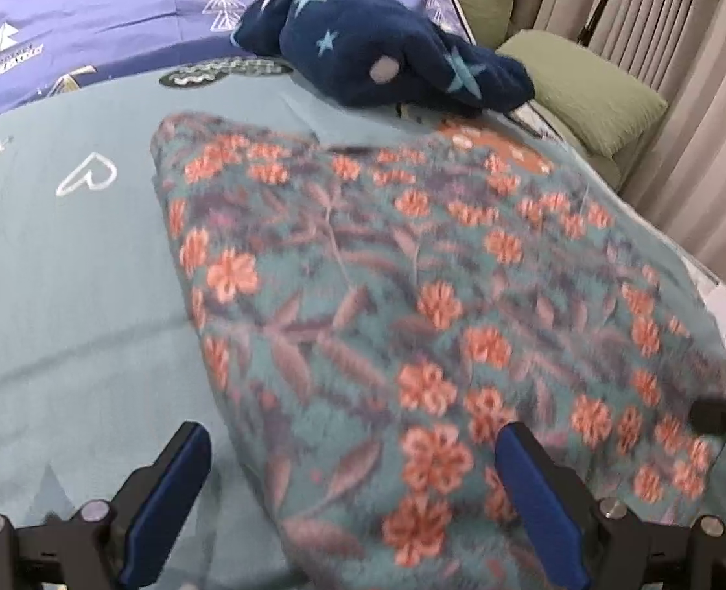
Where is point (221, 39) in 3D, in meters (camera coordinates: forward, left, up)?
(0.543, 0.234, 0.439)

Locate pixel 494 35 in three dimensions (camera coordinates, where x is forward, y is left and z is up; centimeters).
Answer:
(109.2, -45.1, 88.8)

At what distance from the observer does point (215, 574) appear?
0.284 feet

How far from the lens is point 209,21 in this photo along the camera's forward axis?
57.3 centimetres

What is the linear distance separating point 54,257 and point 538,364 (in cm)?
22.1

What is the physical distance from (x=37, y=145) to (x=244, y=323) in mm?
271

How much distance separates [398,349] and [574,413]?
68mm

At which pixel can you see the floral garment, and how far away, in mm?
(421,329), 129 mm

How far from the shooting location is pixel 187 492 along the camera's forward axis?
8.5 centimetres

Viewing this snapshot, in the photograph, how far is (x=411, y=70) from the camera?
1.016ft

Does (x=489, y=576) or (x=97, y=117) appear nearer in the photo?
(x=489, y=576)

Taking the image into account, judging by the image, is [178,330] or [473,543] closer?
[473,543]

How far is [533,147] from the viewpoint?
39.0 centimetres

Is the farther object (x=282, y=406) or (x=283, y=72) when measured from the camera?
(x=283, y=72)

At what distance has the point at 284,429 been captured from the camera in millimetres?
99

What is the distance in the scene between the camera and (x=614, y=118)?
2.630ft

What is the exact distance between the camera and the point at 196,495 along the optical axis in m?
0.090
